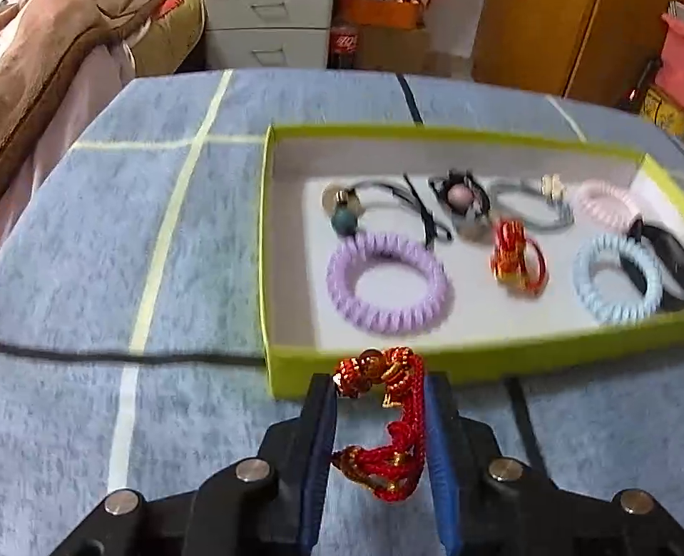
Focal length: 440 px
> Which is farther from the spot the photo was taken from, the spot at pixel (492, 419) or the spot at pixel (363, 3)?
spot at pixel (363, 3)
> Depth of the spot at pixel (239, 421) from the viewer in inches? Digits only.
6.0
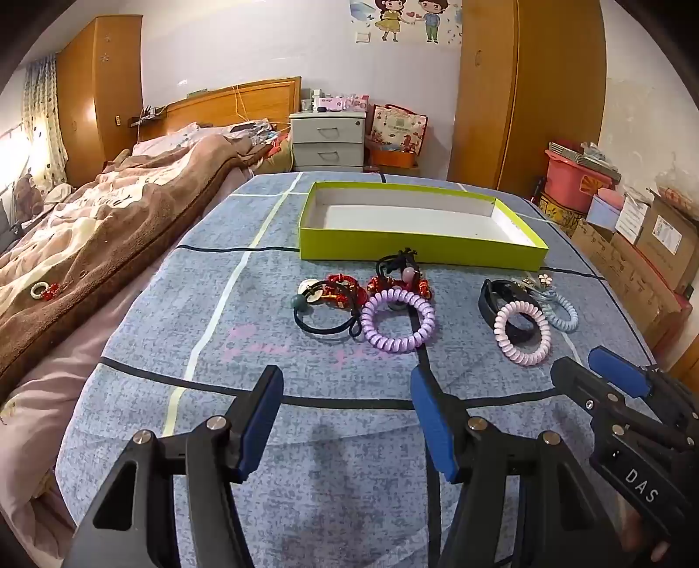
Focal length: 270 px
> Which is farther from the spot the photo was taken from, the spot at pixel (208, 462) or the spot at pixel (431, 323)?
spot at pixel (431, 323)
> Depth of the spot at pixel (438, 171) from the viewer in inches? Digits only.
67.0
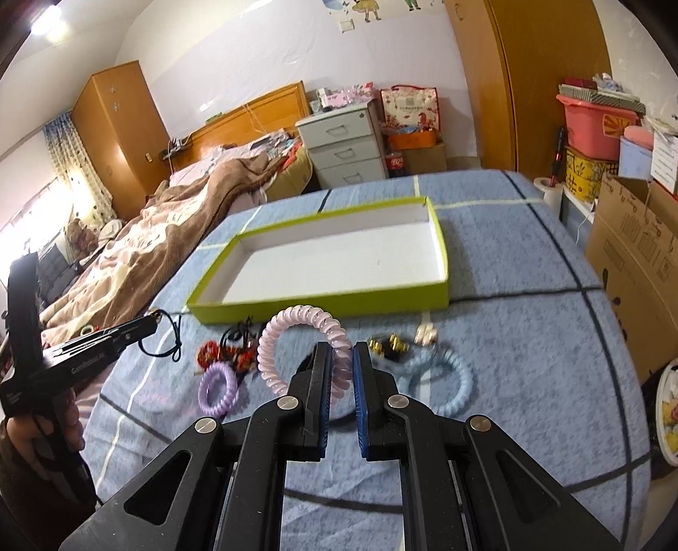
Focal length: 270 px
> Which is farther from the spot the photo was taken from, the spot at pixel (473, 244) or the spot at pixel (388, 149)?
spot at pixel (388, 149)
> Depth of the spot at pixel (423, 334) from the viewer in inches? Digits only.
7.1
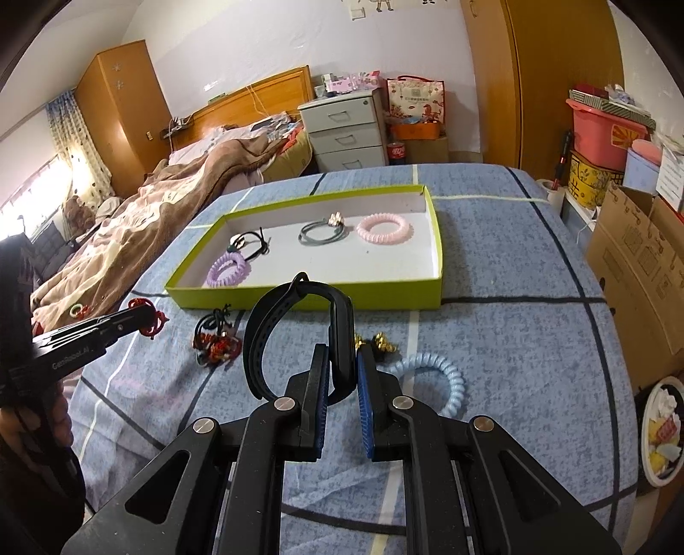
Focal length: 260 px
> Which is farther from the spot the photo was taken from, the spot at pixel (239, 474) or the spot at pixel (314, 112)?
spot at pixel (314, 112)
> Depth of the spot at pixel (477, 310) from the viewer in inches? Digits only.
7.0
